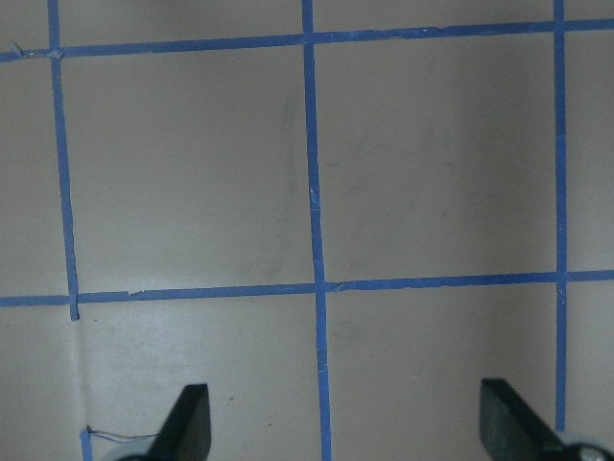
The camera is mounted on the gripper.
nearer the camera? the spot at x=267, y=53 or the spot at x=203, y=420 spot at x=203, y=420
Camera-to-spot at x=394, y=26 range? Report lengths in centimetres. 42.1
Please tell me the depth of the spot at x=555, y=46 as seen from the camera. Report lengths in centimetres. 42.1
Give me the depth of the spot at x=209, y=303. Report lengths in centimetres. 44.6
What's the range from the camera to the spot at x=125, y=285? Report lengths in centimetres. 44.5
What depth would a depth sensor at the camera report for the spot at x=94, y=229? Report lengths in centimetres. 44.0
